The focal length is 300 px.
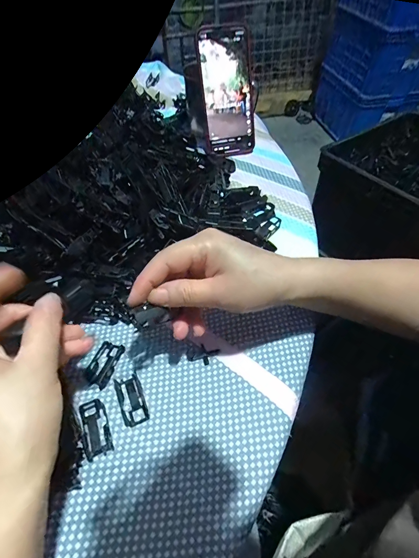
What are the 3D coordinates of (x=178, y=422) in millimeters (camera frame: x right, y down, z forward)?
(-25, 113, 237)

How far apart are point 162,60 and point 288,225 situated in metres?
0.554

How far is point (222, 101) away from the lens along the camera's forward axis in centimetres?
44.2

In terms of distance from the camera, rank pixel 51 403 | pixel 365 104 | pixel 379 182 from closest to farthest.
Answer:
pixel 51 403, pixel 379 182, pixel 365 104

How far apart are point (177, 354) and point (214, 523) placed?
0.406ft

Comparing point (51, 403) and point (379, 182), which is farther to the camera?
point (379, 182)

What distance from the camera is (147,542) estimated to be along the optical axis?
0.635 feet

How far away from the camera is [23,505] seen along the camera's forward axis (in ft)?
0.455

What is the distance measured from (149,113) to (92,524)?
1.752 feet

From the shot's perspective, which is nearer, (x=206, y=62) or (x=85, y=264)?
(x=85, y=264)

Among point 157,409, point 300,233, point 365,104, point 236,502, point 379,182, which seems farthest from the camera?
point 365,104

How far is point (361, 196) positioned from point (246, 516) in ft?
2.689

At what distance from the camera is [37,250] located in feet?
0.942

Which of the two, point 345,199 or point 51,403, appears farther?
point 345,199

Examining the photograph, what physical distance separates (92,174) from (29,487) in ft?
0.894

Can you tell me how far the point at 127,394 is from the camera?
0.251 m

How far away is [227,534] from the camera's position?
19.4 centimetres

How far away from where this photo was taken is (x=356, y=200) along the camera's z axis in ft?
2.768

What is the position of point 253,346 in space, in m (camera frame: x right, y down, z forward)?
(0.040, 0.062, 0.273)

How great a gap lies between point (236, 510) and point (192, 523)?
3.1 centimetres

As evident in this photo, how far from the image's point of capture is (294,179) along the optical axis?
1.418 feet

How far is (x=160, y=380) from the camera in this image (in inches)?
10.18

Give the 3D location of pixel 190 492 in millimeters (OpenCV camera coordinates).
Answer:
(-13, 149, 209)
